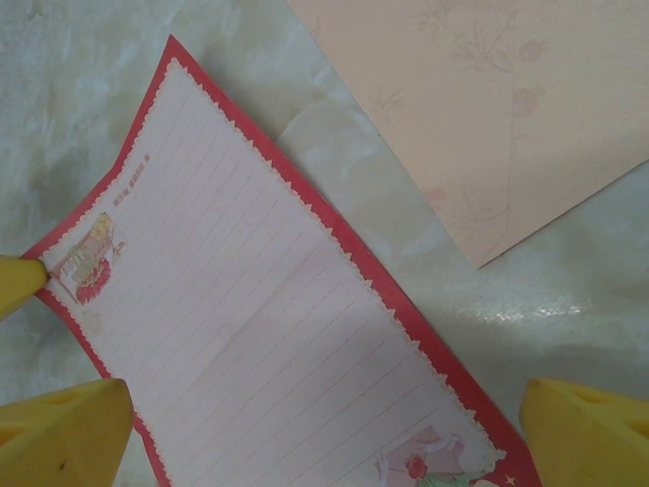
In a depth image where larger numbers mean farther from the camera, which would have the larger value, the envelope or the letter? the letter
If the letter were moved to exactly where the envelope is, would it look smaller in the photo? no
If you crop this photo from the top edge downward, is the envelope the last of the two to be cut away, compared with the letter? no
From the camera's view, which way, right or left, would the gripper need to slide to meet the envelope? right
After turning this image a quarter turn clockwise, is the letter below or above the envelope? above
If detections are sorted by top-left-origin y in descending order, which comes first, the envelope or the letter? the letter
